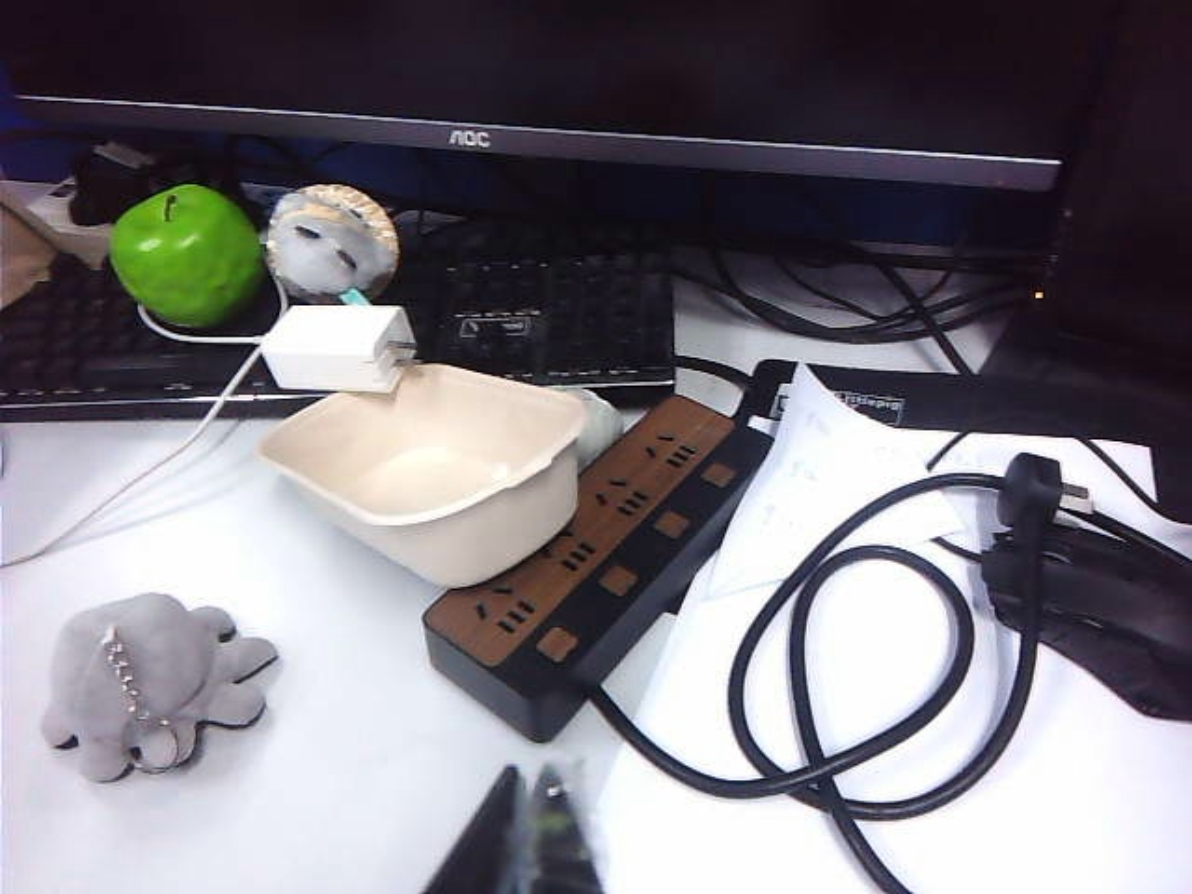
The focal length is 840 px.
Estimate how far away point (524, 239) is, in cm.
57.6
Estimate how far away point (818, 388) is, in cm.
49.6
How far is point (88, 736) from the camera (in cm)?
34.7
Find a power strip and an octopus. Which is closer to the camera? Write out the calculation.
Power strip: at (596, 561), depth ~ 38.9 cm
Octopus: at (151, 680), depth ~ 34.7 cm
Depths: 34.7 < 38.9
Answer: octopus
